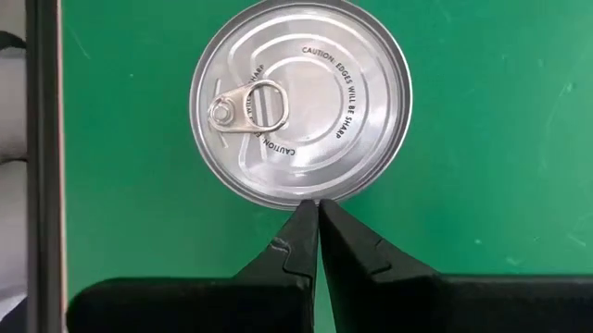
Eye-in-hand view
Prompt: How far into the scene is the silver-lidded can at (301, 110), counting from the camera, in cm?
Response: 11.9 centimetres

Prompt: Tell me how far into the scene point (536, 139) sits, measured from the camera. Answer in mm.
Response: 138 millimetres

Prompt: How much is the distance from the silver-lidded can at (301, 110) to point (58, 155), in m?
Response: 0.145 metres

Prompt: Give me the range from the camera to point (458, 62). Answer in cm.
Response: 14.5 centimetres

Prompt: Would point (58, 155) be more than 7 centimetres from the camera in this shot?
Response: yes

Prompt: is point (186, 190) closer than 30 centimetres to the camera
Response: yes

